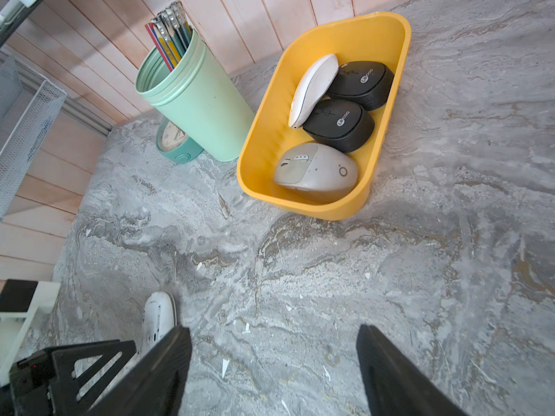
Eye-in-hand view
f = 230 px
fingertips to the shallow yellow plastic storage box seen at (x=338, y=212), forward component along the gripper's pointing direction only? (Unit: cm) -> 14.6
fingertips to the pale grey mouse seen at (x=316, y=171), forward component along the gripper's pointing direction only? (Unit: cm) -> 19.5
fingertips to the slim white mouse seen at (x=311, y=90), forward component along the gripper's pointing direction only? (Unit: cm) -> 28.1
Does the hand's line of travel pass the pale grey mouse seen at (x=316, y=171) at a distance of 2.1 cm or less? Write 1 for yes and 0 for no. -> 0
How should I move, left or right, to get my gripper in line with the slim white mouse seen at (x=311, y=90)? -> right
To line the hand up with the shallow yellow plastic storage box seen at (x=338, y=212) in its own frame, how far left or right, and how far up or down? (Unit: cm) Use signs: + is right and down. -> +6.1, +2.4
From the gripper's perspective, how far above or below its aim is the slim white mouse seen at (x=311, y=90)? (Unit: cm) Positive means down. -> -7.7
